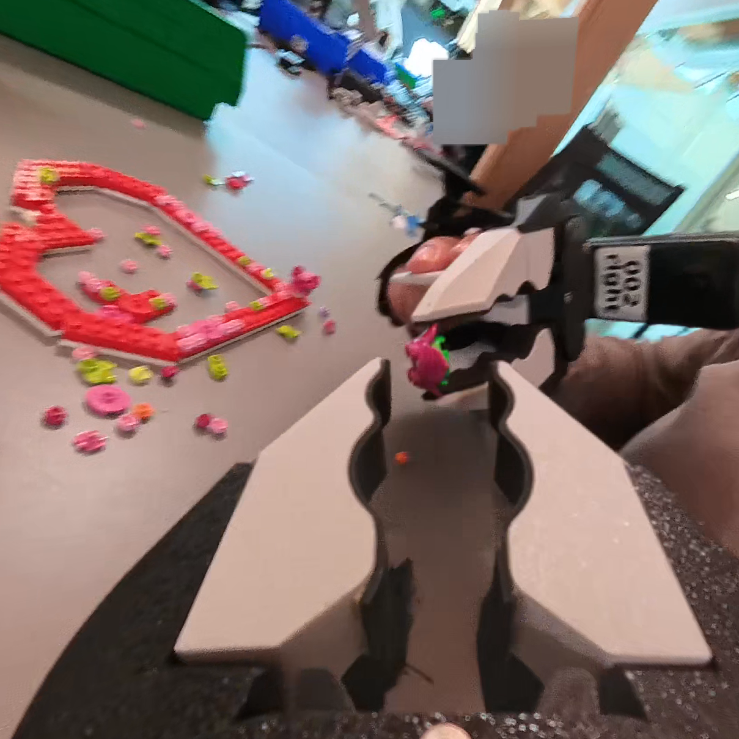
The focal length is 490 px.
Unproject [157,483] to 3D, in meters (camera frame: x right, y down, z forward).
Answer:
(-0.085, 0.048, 0.213)

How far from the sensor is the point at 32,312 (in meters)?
0.249

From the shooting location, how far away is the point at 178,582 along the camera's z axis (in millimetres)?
73

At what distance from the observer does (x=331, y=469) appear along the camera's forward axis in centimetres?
9.4

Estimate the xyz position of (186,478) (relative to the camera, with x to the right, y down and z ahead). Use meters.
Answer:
(-0.076, 0.049, 0.221)

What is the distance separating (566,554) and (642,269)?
0.722ft

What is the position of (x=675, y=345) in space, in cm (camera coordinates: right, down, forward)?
(26.4, -2.0, 39.3)

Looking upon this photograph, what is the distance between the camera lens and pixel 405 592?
0.223 metres

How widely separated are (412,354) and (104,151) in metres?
0.384

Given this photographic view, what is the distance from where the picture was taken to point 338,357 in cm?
36.0

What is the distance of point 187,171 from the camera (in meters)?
0.483

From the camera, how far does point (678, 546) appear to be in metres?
0.069

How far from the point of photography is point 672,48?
4.652m

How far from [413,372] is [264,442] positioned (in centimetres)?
13.2

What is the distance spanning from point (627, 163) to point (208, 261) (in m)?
1.372

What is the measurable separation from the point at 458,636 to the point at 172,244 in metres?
0.311

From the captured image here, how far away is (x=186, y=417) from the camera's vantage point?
0.249 metres
